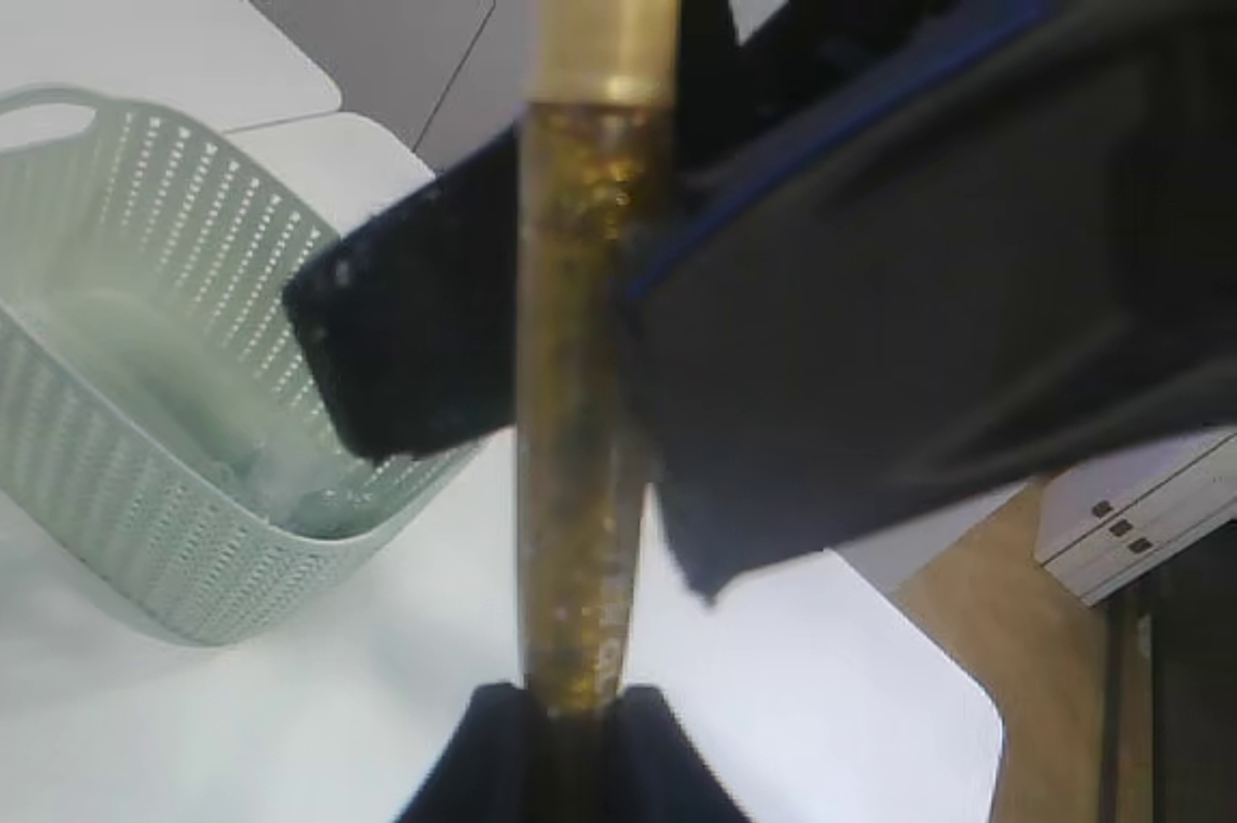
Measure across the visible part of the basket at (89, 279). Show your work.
Real size ≈ 17.0 cm
Edge pixels: (4, 489), (293, 199)
Size in pixels = √((293 - 4)² + (489 - 199)²) = 409 px
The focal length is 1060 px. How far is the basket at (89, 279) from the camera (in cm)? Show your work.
Depth = focal length × real size / size in pixels = 1060 × 17.0 / 409 = 44.1 cm
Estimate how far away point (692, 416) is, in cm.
9.2
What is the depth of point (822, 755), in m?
0.575
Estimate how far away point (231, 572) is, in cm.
36.1
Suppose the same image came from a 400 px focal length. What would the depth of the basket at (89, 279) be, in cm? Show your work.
Depth = focal length × real size / size in pixels = 400 × 17.0 / 409 = 16.6 cm
